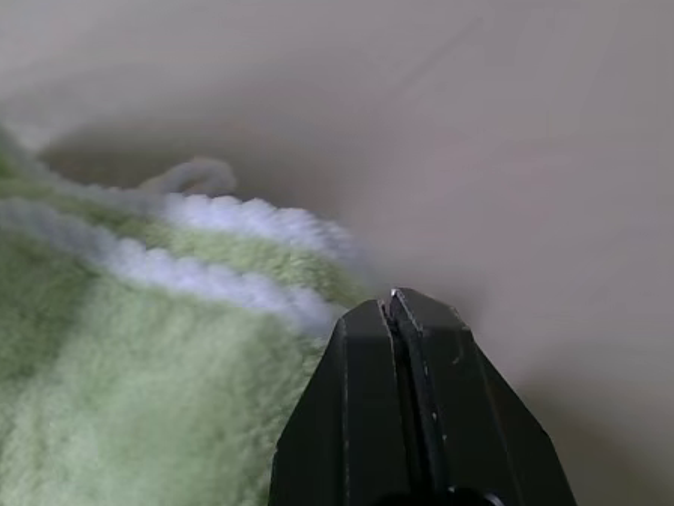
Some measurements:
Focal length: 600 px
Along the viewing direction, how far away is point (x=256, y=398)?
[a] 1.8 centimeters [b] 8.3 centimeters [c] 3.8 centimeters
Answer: b
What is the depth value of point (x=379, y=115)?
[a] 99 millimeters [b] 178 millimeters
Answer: b
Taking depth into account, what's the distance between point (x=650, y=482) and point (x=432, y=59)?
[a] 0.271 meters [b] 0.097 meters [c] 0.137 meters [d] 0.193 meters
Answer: c
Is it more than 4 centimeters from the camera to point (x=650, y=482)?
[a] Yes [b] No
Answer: a
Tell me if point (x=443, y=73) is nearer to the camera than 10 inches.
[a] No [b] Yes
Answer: b
